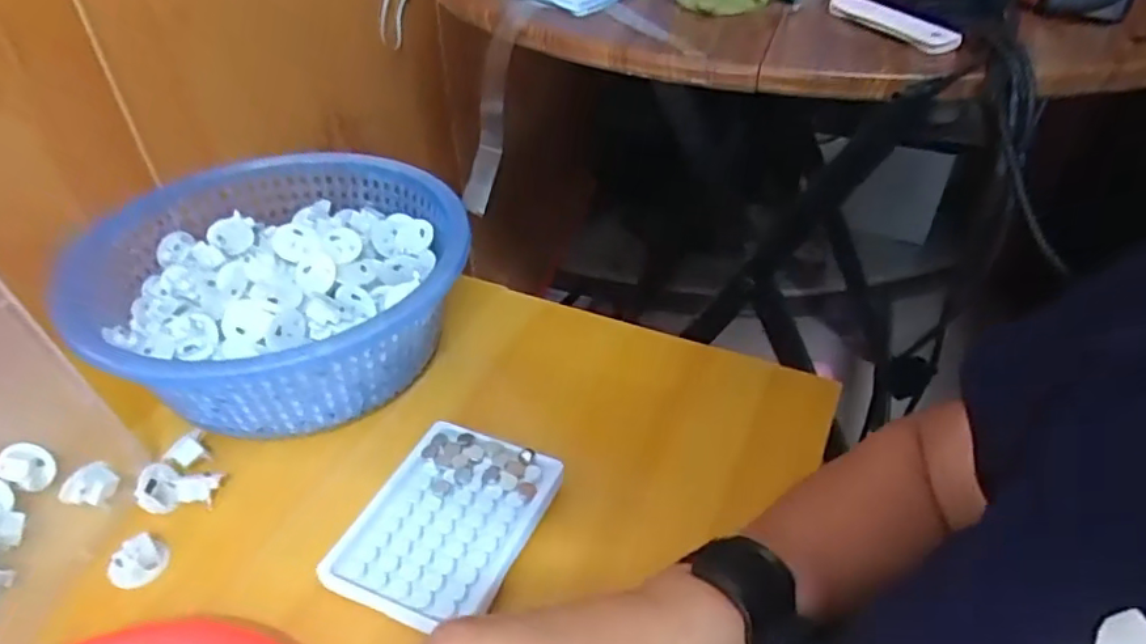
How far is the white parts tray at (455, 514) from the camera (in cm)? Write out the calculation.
Edge pixels: (490, 435), (384, 615)
Actual span ≈ 12.8 cm
Apparent span = √((490 - 384)² + (615 - 435)²) = 209 px
Focal length ≈ 730 px
Depth = focal length · actual span / apparent span = 730 · 12.8 / 209 = 44.7 cm
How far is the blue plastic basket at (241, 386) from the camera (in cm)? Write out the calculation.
Edge pixels: (50, 273), (461, 273)
Actual span ≈ 30.9 cm
Apparent span = 461 - 50 = 411 px
Depth = focal length · actual span / apparent span = 730 · 30.9 / 411 = 54.9 cm
